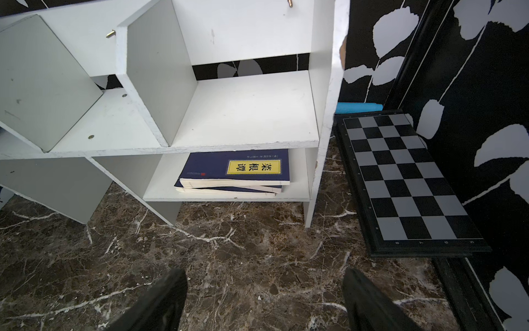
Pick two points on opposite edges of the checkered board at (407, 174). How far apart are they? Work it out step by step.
Physical size ~ 34.7 cm
Endpoints: (390, 111), (430, 256)
Size in the image = sqrt((430 - 390)**2 + (256 - 111)**2) = 150 px
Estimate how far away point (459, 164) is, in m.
0.388
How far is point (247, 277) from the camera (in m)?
0.361
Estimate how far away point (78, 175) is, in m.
0.474
